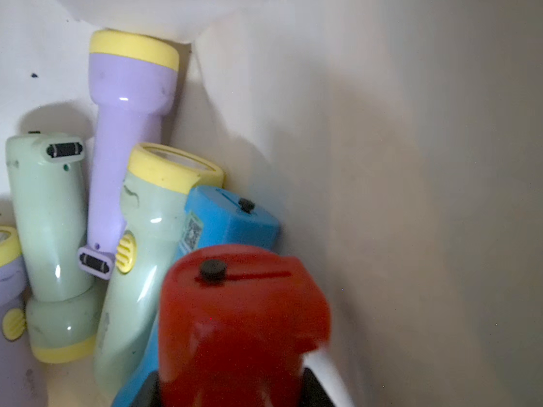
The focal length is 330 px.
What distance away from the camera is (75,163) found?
150 millimetres

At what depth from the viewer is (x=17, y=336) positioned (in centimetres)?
15.5

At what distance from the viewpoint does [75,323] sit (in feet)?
0.51

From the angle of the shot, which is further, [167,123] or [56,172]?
[167,123]

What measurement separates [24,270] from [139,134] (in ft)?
0.31

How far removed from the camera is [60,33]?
0.15 m

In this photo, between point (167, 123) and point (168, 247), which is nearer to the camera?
point (168, 247)

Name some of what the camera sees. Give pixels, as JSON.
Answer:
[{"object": "blurred red flashlight", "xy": [235, 317]}]

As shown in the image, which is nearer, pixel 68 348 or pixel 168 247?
pixel 168 247

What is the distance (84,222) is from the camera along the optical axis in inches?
6.15

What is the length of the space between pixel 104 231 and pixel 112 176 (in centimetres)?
2.5

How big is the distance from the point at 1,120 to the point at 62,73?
42mm

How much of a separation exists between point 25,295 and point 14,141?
0.08 metres

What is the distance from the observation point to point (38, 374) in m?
0.17

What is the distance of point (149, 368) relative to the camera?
102 millimetres

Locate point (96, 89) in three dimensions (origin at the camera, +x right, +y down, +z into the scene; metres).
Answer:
(-0.079, -0.048, 0.136)

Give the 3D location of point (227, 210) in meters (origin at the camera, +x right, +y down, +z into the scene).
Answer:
(-0.015, 0.002, 0.104)

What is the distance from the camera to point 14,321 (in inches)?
6.01
